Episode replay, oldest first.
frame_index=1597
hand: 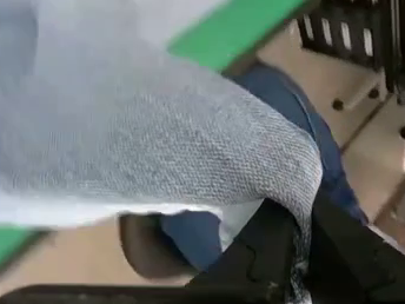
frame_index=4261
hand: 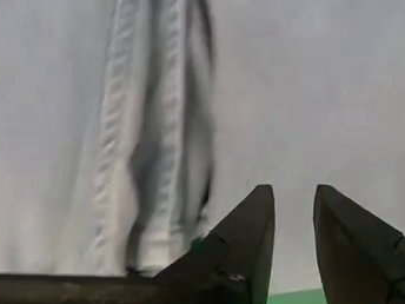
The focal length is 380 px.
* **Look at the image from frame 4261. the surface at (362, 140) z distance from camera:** 17.7cm
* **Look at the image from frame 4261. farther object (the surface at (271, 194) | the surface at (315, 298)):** the surface at (315, 298)
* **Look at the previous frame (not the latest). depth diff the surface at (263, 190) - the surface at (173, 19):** -26.3cm
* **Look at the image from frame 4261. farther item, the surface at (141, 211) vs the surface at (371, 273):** the surface at (141, 211)
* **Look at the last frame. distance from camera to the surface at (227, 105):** 18.8cm
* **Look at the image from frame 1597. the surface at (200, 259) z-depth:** 67.7cm
